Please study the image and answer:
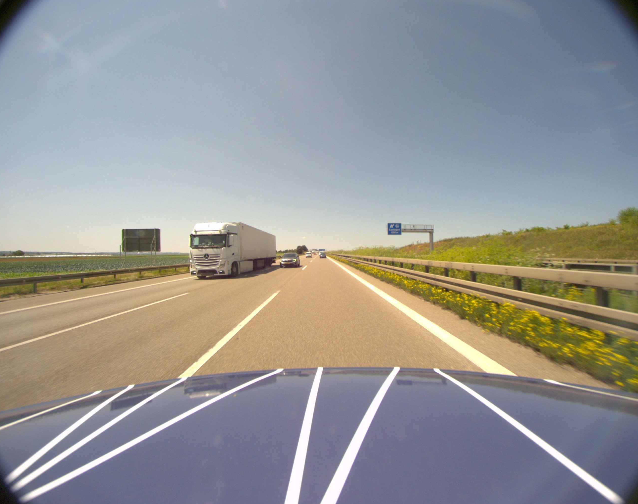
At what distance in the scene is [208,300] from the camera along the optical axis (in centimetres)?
833

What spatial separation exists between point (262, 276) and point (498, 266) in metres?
14.2

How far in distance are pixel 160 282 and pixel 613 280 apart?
19758 millimetres

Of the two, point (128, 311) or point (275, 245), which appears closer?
point (128, 311)

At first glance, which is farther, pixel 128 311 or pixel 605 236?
pixel 605 236

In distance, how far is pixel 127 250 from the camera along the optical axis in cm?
1992

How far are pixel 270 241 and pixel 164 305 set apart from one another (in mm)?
19693

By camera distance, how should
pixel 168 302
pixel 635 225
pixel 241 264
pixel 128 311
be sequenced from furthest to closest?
pixel 635 225 > pixel 241 264 > pixel 168 302 > pixel 128 311

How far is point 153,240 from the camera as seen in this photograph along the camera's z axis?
1960 centimetres

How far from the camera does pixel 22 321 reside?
632cm

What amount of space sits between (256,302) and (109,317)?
13.2ft

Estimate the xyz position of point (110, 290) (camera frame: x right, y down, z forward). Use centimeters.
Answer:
(-1084, 201, 1182)

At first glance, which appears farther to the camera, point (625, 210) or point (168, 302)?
point (625, 210)

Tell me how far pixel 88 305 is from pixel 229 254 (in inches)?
296

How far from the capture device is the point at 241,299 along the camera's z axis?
8336 mm

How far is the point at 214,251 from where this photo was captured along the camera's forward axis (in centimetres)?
1465

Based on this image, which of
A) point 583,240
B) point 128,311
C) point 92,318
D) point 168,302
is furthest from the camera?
point 583,240

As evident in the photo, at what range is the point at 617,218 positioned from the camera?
29.7m

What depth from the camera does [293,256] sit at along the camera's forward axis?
25.8 metres

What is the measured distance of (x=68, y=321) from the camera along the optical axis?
621 centimetres

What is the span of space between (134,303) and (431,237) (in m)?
57.6

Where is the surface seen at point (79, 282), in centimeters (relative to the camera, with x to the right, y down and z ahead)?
(-1315, 168, 1251)

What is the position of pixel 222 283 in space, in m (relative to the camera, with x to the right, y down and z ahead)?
(-5.62, 1.86, 13.23)
